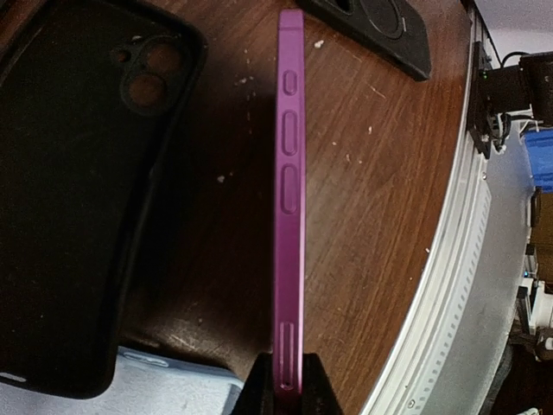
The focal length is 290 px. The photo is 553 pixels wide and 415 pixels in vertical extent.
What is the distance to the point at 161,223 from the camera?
0.110 metres

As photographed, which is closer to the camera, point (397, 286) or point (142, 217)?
point (142, 217)

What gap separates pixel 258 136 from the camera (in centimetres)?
13.3

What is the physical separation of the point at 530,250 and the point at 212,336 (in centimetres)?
75.8

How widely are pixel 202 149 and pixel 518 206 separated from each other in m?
0.618

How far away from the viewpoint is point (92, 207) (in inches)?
3.45

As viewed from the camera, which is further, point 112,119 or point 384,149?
point 384,149

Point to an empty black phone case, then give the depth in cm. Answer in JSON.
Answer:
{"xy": [78, 190], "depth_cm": 8.4}

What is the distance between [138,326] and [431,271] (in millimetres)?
231

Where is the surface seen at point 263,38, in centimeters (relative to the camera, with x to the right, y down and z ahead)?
(-1.1, -9.2, 13.2)

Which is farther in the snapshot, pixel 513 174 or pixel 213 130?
pixel 513 174

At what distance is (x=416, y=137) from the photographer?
0.698ft

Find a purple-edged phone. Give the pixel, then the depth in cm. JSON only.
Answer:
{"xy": [289, 173], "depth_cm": 6.8}

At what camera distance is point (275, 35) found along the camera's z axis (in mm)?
136

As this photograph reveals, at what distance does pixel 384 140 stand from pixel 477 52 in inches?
12.26

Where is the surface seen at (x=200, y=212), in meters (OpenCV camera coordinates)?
(-0.035, -0.002, 0.119)

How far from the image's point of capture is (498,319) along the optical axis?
0.417 meters

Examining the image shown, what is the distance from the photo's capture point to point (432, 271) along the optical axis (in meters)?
0.235

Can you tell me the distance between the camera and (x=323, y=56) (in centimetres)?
15.5
